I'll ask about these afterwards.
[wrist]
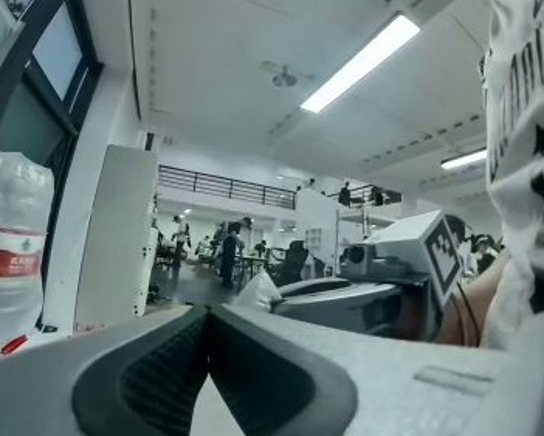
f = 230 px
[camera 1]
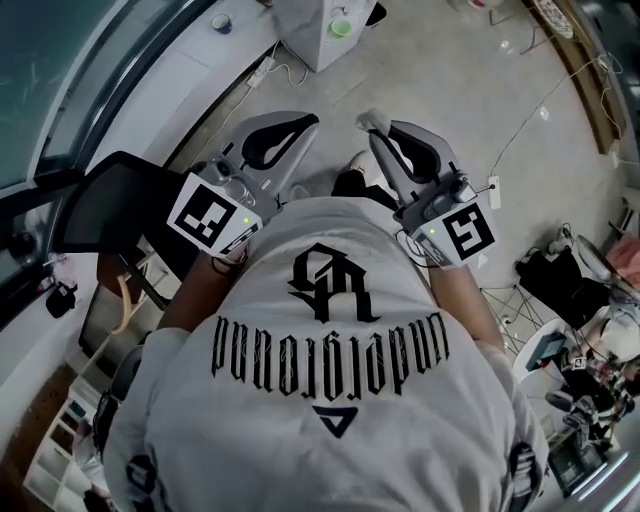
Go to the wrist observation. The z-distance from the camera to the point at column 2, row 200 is 25 cm.
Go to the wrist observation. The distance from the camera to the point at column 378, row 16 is 137 cm.
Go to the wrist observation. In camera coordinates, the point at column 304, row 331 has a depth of 9 cm.
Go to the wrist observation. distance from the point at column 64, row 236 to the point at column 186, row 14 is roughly 202 cm
